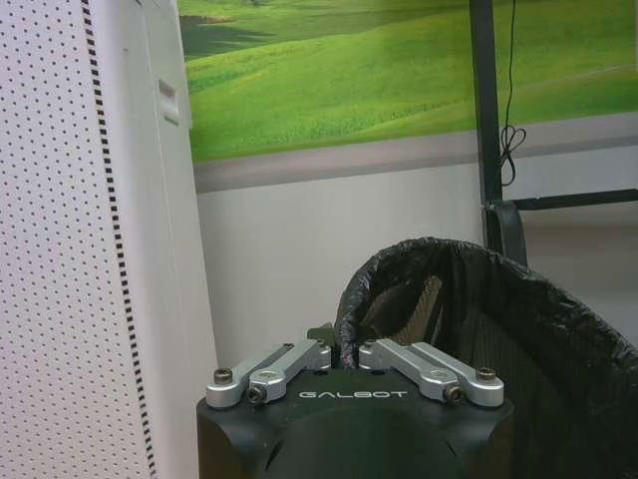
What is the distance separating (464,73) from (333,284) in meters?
0.664

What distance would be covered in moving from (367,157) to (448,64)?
0.317 m

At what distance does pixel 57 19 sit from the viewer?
0.546m

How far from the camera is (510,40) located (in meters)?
1.001

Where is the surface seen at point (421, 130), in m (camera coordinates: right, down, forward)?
(0.270, -0.310, 1.045)

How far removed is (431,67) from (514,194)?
1.325ft

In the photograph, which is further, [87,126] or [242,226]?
[242,226]

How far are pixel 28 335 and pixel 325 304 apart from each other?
2.294 feet

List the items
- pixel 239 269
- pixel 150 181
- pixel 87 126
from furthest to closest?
1. pixel 239 269
2. pixel 150 181
3. pixel 87 126

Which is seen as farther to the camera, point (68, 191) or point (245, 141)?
point (245, 141)

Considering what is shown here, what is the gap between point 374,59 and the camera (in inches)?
40.68

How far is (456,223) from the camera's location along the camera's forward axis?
3.500 ft

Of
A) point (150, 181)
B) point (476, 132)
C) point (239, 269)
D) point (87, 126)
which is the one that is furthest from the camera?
point (239, 269)

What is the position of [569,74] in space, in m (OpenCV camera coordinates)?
(0.643, -0.444, 0.999)

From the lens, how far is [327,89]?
1.052 metres

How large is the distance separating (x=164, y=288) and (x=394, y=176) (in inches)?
26.33

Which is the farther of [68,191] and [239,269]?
[239,269]

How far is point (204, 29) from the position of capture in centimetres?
105.7

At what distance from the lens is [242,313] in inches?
44.99

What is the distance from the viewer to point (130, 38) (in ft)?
1.996

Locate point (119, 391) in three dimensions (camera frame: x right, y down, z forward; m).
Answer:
(-0.310, 0.224, 0.602)

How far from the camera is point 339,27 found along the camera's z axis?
1031mm

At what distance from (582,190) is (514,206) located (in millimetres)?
348
